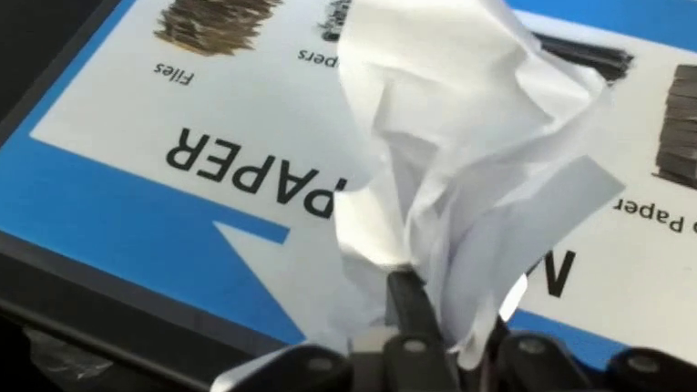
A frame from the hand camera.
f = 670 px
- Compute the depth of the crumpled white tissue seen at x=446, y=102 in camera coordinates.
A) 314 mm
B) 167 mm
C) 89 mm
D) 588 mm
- B) 167 mm
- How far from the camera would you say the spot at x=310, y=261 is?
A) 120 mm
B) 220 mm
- B) 220 mm
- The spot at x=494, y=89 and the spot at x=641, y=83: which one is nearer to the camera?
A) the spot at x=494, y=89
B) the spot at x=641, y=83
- A) the spot at x=494, y=89
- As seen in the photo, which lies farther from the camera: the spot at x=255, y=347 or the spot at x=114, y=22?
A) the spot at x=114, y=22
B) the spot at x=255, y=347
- A) the spot at x=114, y=22
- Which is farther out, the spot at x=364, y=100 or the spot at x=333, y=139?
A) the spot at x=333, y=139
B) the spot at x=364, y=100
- A) the spot at x=333, y=139
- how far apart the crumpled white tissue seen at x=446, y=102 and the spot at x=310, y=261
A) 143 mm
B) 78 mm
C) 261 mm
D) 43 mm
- B) 78 mm
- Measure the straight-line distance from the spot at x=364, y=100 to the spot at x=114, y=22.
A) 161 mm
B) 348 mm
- A) 161 mm
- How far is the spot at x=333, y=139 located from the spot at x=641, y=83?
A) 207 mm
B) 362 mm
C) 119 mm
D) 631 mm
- C) 119 mm
